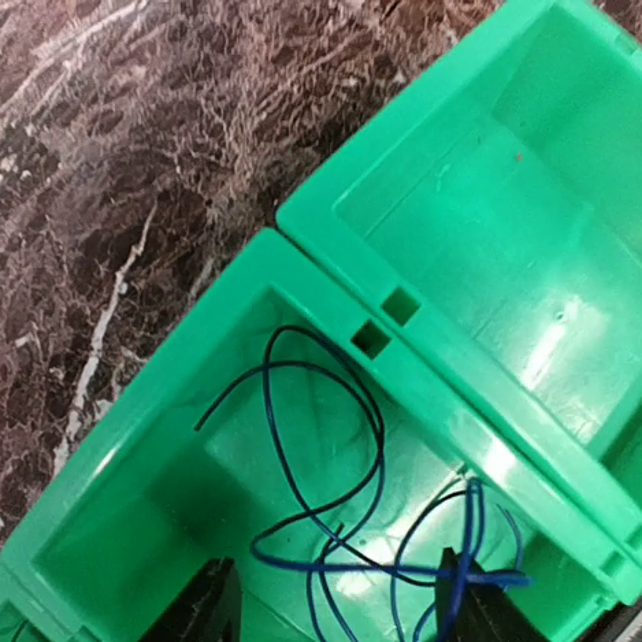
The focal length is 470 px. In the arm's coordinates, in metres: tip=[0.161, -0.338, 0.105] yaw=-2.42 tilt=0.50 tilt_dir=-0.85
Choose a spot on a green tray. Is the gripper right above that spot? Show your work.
Green tray: at (545, 219)
Spot straight below the gripper: (338, 487)
Gap right in the picture ≈ 0.089 m
Gap up in the picture ≈ 0.104 m
Picture right, in the arm's axes = (cos(yaw), sin(yaw)) = (cos(-2.42), sin(-2.42)) = (-0.751, -0.661)
Picture up, in the arm's axes = (-sin(yaw), cos(yaw)) = (0.661, -0.751)
Move = gap right * picture right + gap up * picture up = 0.089 * (-0.751, -0.661) + 0.104 * (0.661, -0.751) = (0.002, -0.137) m
New position = tip + move = (0.161, -0.338) + (0.002, -0.137) = (0.163, -0.475) m
Distance to move = sqrt(0.002^2 + (-0.137)^2) = 0.137 m
Lined up (within 0.02 m)? 0.137 >= 0.02, so no
